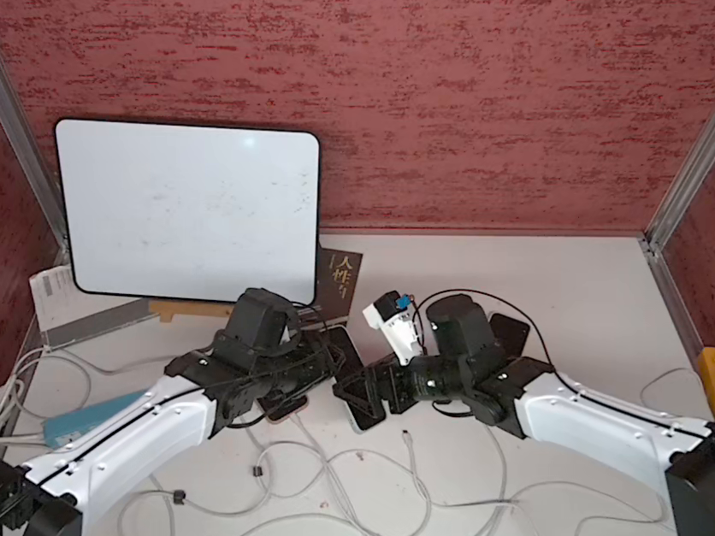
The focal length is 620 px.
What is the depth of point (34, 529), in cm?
42.7
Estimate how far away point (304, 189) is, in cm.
97.2
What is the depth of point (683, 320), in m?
1.169
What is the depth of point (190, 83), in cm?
101.1
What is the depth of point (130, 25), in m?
0.942
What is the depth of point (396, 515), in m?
0.882
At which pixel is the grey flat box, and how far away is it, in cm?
(68, 318), 108.8 cm
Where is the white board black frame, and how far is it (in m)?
(153, 209), 1.007 m
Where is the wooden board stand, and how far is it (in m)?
(167, 310), 1.091 m
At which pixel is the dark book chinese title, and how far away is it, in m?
(339, 268), 1.160 m
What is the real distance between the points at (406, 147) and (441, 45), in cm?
19.8
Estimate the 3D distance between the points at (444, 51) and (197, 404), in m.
0.689
